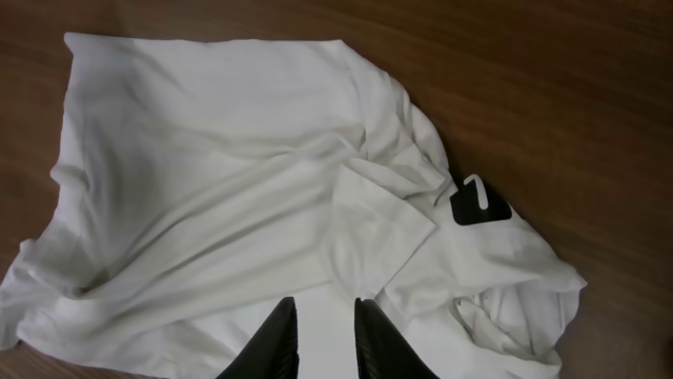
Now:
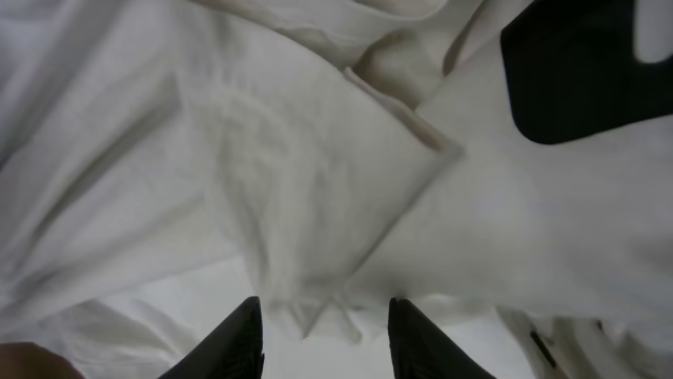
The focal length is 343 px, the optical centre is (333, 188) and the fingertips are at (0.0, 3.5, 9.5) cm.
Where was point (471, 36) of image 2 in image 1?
[441, 197]
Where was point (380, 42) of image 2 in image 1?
[412, 194]
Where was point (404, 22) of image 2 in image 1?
[423, 190]
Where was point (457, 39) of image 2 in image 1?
[438, 197]
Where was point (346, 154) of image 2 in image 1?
[402, 223]
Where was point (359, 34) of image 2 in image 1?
[407, 190]
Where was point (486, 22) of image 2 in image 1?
[445, 194]
